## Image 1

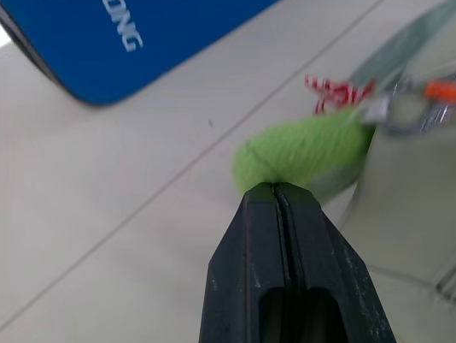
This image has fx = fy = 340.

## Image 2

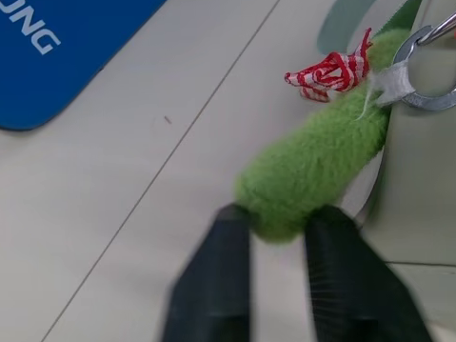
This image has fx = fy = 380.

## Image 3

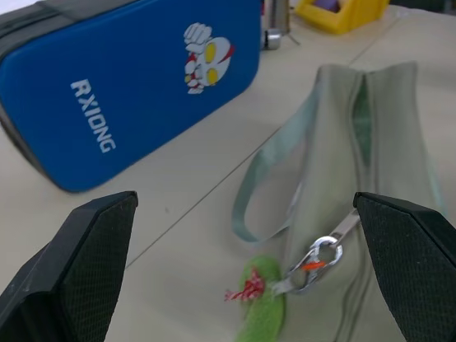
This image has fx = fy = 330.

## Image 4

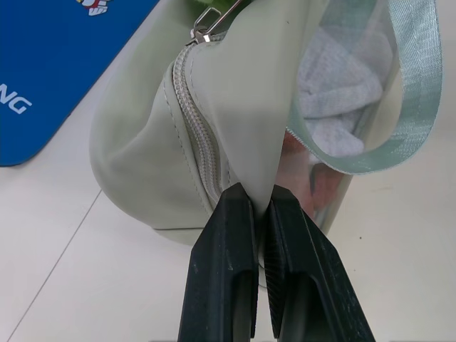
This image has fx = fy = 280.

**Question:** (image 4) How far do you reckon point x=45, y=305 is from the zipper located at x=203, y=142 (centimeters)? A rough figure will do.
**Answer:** Point x=45, y=305 and the zipper located at x=203, y=142 are 25 cm apart.

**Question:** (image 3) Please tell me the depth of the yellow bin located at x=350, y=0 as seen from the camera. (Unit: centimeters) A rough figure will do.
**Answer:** The estimated depth of the yellow bin located at x=350, y=0 from the camera is 62 cm.

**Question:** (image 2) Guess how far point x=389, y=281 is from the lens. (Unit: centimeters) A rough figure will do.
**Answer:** From the lens, point x=389, y=281 is about 7 cm away.

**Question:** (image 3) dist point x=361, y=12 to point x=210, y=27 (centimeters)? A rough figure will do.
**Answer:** distance from point x=361, y=12 to point x=210, y=27 is roughly 40 cm

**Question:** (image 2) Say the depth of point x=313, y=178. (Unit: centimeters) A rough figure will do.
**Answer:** The camera is separated from point x=313, y=178 by 9 cm.

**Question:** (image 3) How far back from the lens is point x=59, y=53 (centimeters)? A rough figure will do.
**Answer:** The image puts point x=59, y=53 at a depth of 30 cm.

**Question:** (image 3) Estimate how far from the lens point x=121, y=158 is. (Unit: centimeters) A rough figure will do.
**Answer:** The depth of point x=121, y=158 is 41 cm.

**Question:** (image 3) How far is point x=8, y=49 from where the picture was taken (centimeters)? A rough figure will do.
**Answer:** The distance from the camera to point x=8, y=49 is 28 cm.

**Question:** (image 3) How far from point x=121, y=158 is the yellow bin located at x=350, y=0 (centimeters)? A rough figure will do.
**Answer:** Measured point to point, the yellow bin located at x=350, y=0 and point x=121, y=158 are 52 cm apart.

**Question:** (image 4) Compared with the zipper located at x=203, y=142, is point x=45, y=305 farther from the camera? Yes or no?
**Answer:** Yes

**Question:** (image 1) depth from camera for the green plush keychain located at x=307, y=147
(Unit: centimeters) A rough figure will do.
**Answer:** The green plush keychain located at x=307, y=147 is at a depth of 9 cm.

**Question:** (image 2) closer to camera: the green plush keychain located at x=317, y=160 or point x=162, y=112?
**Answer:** Comparing how far the green plush keychain located at x=317, y=160 and point x=162, y=112 are from the camera, the nearer is the green plush keychain located at x=317, y=160.

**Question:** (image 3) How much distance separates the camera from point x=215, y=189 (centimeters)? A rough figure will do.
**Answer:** From the lens, point x=215, y=189 is about 39 cm away.

